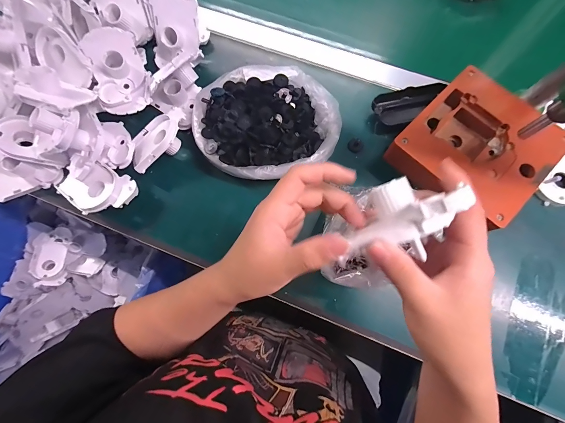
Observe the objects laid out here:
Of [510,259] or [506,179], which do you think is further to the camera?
[510,259]

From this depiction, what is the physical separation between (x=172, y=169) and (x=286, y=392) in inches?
12.28

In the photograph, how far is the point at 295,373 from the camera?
275 millimetres

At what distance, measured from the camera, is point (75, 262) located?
654mm

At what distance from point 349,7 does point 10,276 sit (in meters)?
2.004

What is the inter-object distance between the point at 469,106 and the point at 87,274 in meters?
0.791

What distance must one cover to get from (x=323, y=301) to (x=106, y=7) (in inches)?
19.43

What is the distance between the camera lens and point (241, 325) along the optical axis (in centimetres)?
34.6

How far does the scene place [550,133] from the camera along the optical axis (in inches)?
12.87

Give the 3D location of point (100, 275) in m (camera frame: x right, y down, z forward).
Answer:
(-0.452, 0.158, 0.691)

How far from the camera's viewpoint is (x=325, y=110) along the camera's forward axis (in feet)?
1.257

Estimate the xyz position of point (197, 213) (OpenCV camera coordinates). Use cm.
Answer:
(-11.7, 0.2, 38.5)

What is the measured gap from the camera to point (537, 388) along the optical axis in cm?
32.2

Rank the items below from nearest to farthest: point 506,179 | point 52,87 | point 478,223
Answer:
point 478,223
point 506,179
point 52,87

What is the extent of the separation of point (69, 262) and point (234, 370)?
60.6 centimetres

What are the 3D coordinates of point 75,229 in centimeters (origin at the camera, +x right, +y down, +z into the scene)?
(-46.0, 4.0, 62.1)

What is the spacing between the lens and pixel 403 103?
15.67 inches

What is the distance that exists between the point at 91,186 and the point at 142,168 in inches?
2.85

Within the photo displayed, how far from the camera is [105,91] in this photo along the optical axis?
0.379m

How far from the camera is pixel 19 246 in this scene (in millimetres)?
643

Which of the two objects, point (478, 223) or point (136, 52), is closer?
point (478, 223)

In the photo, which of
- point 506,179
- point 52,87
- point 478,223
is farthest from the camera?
point 52,87
